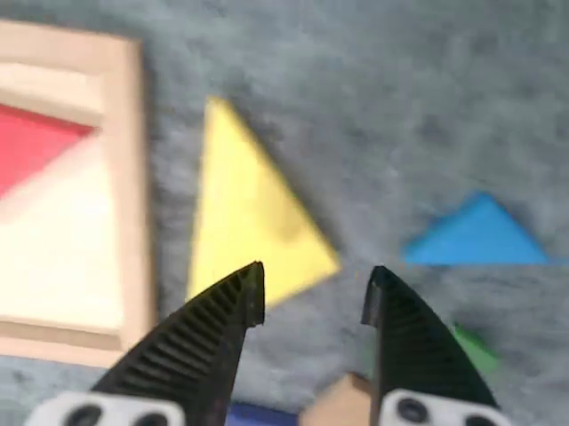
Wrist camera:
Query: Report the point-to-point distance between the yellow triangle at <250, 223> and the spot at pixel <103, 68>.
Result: 6.6 centimetres
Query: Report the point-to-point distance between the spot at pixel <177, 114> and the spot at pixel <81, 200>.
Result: 4.8 centimetres
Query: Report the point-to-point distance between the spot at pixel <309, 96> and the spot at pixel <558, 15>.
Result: 7.4 centimetres
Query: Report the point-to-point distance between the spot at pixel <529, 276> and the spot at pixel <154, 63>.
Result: 15.3 centimetres
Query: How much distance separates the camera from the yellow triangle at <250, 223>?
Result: 14.2 centimetres
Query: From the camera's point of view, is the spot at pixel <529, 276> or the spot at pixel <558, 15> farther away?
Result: the spot at pixel <529, 276>
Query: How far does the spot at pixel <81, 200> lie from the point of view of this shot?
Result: 14.5 centimetres
